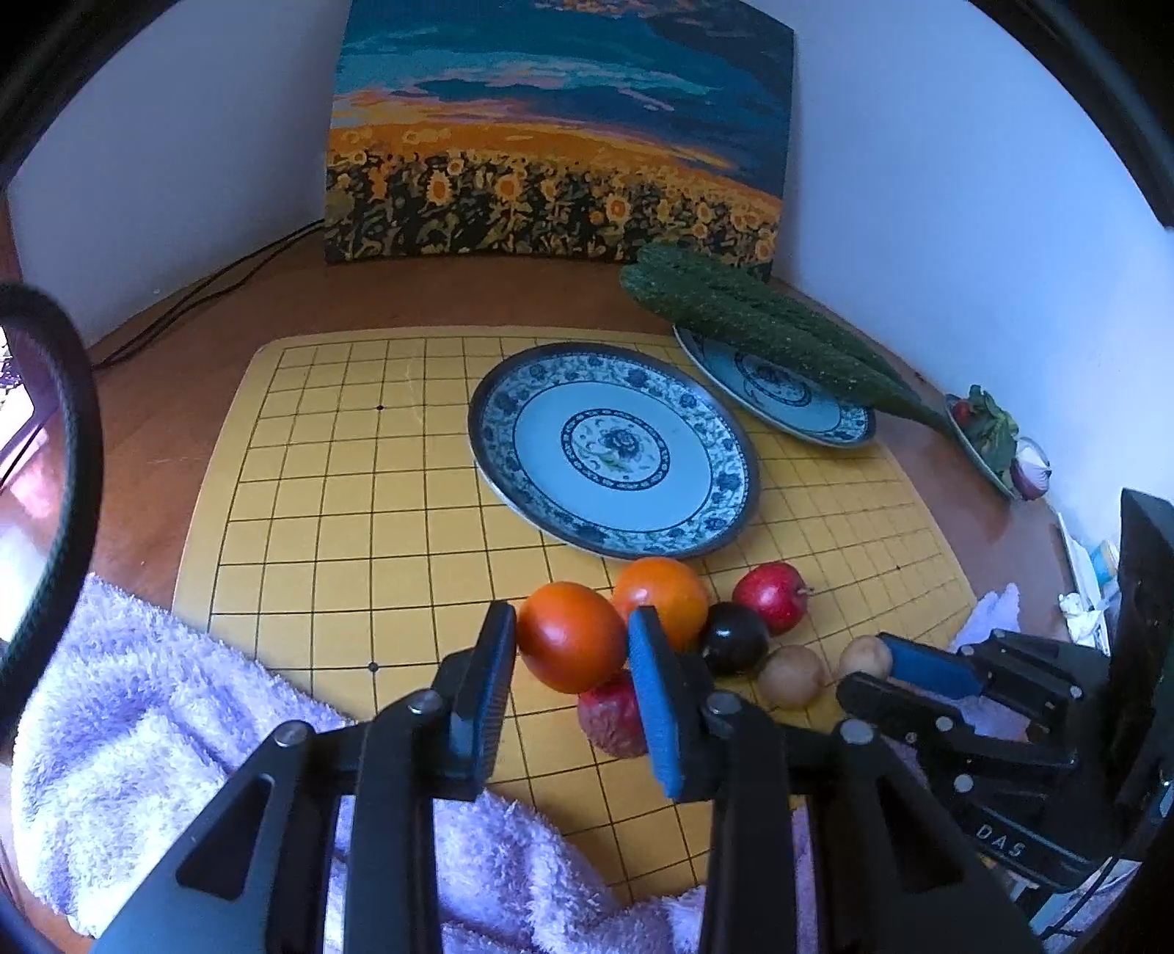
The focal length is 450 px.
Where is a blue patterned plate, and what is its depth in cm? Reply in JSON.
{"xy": [605, 445], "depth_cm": 22.4}
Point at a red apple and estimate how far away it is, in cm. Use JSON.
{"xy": [772, 591], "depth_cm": 16.0}
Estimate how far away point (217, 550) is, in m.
0.149
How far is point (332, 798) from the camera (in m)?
0.063
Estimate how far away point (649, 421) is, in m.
0.242
